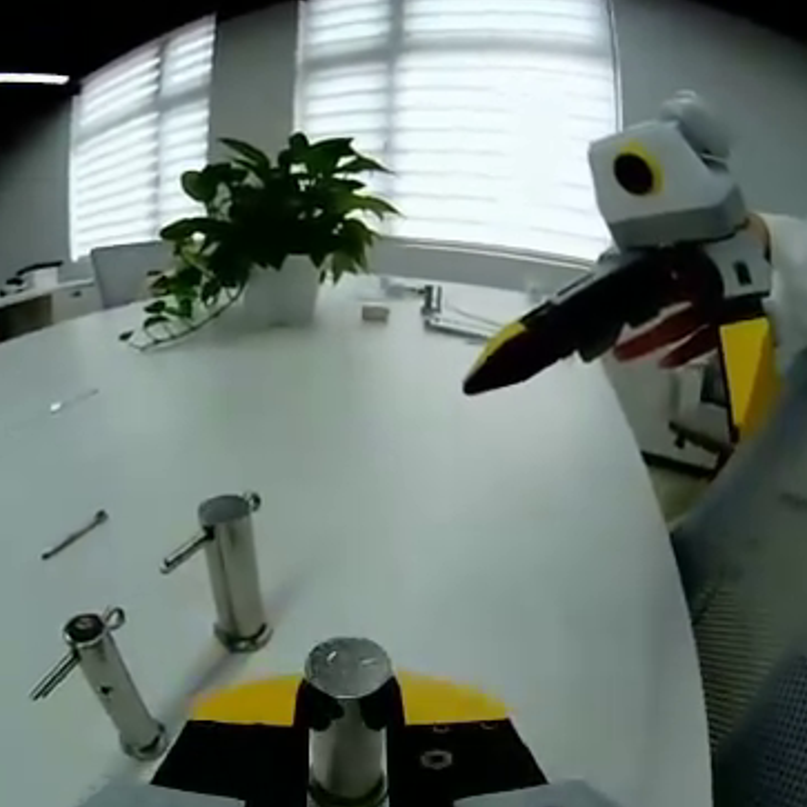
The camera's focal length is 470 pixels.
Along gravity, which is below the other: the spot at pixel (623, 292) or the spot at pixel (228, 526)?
the spot at pixel (228, 526)

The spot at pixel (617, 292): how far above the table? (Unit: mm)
approx. 145 millimetres

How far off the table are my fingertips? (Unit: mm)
approx. 50 millimetres

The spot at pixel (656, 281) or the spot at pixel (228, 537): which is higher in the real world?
the spot at pixel (656, 281)

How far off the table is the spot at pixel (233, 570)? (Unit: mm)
approx. 43 millimetres

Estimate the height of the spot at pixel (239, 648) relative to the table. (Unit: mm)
approx. 0 millimetres

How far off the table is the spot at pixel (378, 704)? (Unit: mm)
approx. 63 millimetres

